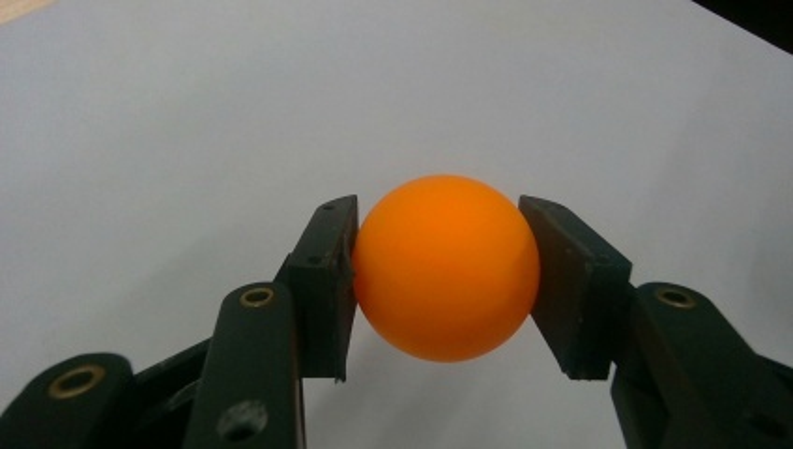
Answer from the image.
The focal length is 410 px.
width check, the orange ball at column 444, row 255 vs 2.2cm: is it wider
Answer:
yes
